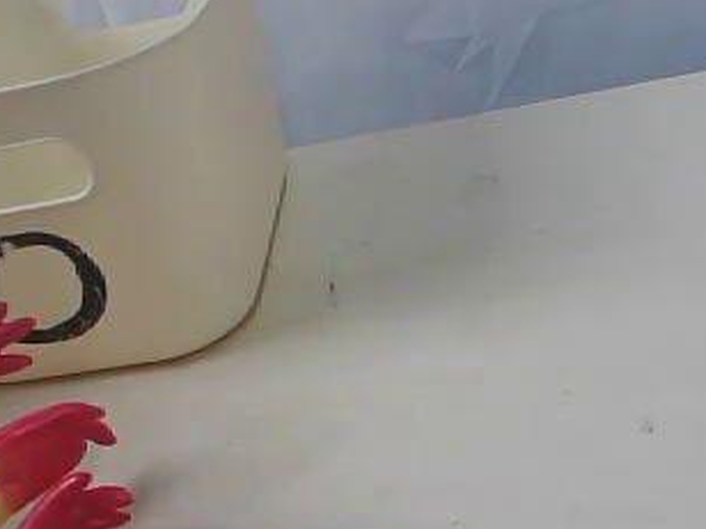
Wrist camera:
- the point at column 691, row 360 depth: 42.9 cm
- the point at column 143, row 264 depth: 48.0 cm
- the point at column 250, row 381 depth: 48.0 cm
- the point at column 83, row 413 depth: 39.2 cm
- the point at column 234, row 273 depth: 51.4 cm
